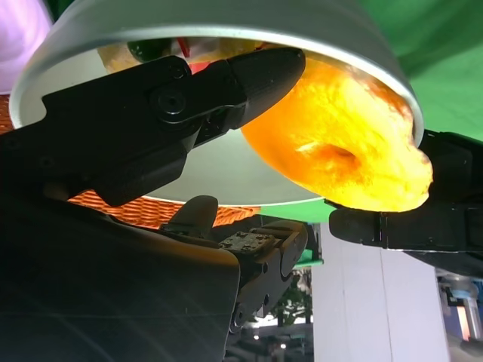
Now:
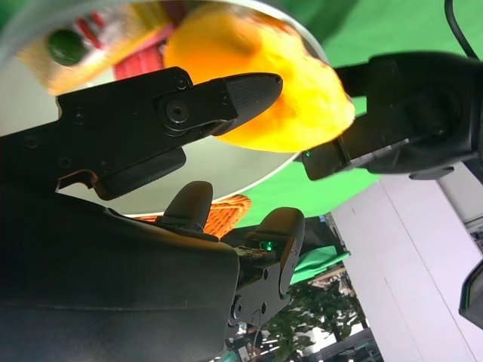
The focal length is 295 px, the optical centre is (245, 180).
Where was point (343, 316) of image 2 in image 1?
[292, 307]
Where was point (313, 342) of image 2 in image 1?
[256, 320]
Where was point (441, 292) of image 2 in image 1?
[388, 319]
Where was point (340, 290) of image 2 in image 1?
[298, 285]
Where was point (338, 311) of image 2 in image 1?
[289, 301]
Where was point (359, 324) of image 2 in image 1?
[303, 318]
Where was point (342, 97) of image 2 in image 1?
[419, 195]
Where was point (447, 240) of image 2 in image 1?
[413, 276]
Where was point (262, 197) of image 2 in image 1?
hidden
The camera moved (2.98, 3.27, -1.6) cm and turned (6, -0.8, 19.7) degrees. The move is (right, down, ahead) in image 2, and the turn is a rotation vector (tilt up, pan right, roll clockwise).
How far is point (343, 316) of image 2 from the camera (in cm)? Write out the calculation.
Match in image 1: (292, 307)
Lens distortion: small
Without the rotation = (292, 307) rotated by (-6, 0.8, -19.7) degrees = (346, 320)
Disparity in y = 320 - 316 = 4 px, too small to triangulate
Depth ≈ 405.6 cm
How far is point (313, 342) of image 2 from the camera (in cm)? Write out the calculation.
Match in image 1: (256, 320)
Lens distortion: small
Without the rotation = (256, 320) rotated by (-6, 0.8, -19.7) degrees = (316, 346)
Disparity in y = 346 - 342 = 4 px, too small to triangulate
Depth ≈ 408.1 cm
